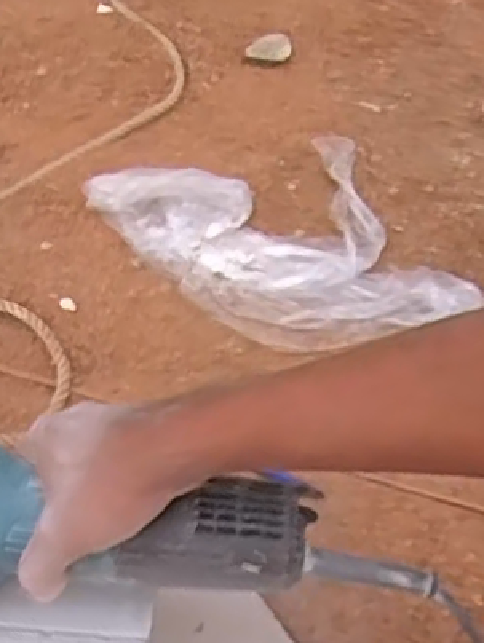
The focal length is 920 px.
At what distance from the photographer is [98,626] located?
0.52 meters

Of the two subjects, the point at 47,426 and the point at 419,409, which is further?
the point at 47,426

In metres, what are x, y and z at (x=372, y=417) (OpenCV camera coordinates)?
(0.058, 0.042, 0.422)

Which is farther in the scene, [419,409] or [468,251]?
[468,251]

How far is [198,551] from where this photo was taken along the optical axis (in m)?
0.48

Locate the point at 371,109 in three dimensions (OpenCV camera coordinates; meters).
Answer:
(0.146, -0.241, 1.037)

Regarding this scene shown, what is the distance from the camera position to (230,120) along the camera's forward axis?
1010 mm

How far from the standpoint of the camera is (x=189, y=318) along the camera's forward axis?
33.01 inches

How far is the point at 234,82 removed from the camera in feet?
3.45

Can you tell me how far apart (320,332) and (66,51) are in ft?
1.63

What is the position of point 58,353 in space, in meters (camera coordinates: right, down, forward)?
(-0.160, 0.027, 0.799)

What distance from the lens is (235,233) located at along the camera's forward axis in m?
0.89

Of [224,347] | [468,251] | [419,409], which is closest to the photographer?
[419,409]

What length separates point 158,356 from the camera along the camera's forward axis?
79.2 centimetres

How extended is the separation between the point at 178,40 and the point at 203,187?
11.48 inches

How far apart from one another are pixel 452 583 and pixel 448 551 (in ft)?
0.08

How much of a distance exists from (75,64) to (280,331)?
450mm

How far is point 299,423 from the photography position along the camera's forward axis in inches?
16.88

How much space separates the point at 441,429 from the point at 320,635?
0.28m

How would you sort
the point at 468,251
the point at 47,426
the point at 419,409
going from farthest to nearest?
the point at 468,251 > the point at 47,426 > the point at 419,409

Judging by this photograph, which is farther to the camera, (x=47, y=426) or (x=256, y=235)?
(x=256, y=235)

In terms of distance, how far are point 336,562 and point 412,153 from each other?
59.0 cm

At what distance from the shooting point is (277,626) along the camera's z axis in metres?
0.64
